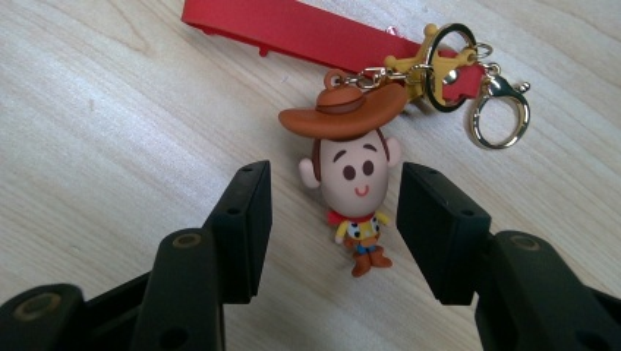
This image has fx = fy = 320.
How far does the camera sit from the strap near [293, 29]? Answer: ~107 millimetres.
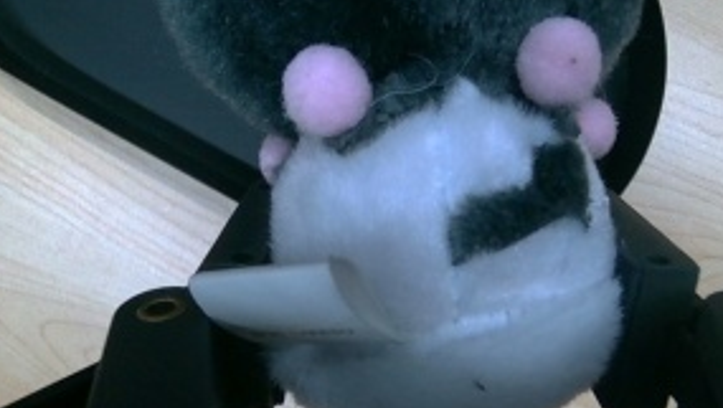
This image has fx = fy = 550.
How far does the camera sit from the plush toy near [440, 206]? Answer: ~55 millimetres.
